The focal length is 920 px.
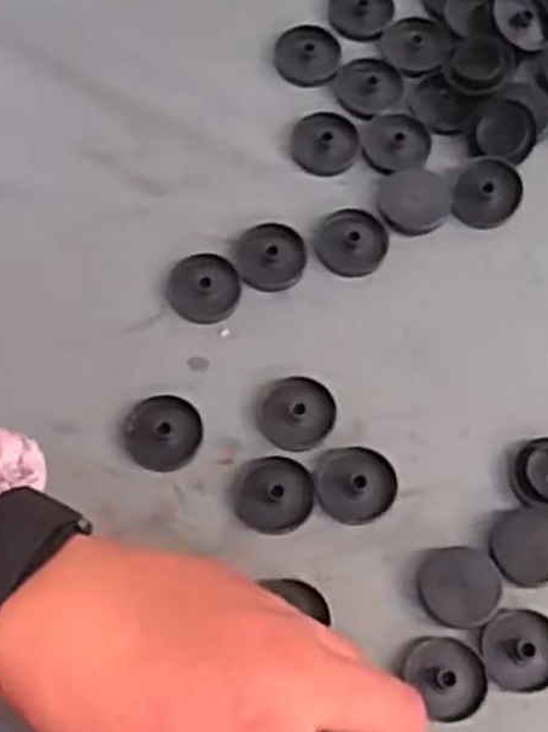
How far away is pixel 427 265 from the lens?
435 millimetres

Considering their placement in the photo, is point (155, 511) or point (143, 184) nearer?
point (155, 511)

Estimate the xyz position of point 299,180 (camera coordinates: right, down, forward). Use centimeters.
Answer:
(1.2, -8.5, 45.2)

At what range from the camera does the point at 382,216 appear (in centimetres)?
44.3

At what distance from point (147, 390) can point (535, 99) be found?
233 millimetres

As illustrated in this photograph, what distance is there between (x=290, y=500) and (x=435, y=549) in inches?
2.50

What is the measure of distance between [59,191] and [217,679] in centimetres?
26.3

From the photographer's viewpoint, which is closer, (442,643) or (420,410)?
(442,643)

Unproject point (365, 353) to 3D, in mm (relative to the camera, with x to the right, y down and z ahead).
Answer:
(40, -4, 414)

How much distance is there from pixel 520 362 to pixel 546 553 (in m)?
0.089

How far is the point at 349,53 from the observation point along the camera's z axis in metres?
0.485

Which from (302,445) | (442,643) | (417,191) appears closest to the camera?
(442,643)

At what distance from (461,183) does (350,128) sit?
0.060 meters

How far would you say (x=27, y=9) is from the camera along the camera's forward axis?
49.5 centimetres

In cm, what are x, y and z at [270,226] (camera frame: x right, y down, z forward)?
(-0.1, -6.2, 43.9)

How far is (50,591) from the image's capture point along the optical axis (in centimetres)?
27.8

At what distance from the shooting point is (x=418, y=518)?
38.4 cm

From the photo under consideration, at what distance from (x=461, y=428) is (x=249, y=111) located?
18.8 cm

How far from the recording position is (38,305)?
423mm

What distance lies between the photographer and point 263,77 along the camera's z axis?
47.8cm

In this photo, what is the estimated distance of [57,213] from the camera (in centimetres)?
44.5

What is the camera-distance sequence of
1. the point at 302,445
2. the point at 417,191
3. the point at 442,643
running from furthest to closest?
the point at 417,191 > the point at 302,445 > the point at 442,643

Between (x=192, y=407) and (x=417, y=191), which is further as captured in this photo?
(x=417, y=191)
